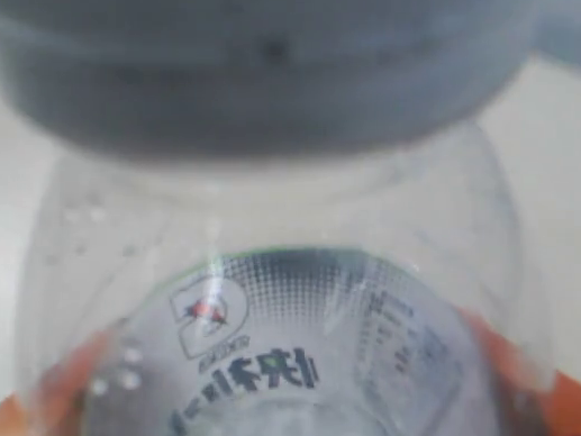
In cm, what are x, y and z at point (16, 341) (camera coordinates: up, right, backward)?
(-7.2, -16.1, -32.9)

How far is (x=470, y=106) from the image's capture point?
18.71 inches

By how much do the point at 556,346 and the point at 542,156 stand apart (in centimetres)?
15.6

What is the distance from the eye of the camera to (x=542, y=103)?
1.486ft

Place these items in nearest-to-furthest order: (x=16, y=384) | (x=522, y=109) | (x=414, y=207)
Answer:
(x=16, y=384) → (x=414, y=207) → (x=522, y=109)

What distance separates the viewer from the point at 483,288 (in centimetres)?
34.3

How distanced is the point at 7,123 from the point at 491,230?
0.380 m

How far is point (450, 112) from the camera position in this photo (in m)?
0.472

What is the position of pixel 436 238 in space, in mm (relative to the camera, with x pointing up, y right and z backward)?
(-14, 96, -367)

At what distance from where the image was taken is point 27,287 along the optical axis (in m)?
0.353

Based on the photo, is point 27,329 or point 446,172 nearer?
point 27,329

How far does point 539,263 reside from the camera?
0.354m

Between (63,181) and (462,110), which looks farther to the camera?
(462,110)

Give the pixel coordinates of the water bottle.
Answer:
(298, 342)

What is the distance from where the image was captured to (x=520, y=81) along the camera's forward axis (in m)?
0.472

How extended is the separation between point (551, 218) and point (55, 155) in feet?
1.188

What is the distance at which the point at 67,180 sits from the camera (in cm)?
40.9
